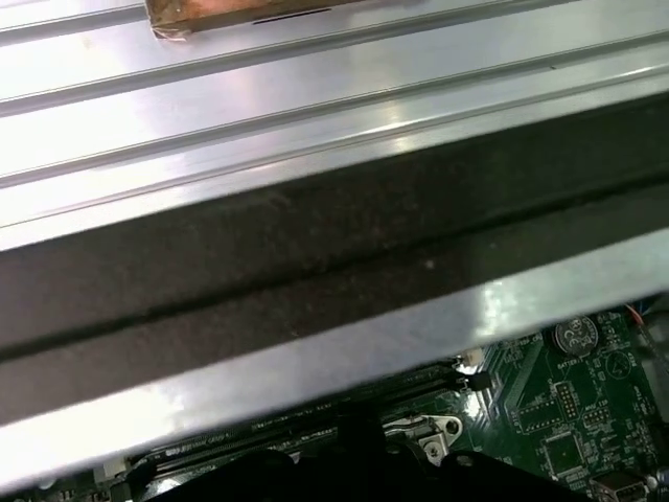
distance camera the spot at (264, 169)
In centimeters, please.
21.3 centimeters
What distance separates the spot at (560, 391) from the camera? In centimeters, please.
18.6 centimeters
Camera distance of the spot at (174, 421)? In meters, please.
0.033 meters
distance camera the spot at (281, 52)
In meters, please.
0.224 meters
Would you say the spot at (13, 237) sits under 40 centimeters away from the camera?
yes
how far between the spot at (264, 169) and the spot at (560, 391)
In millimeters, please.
176 millimeters
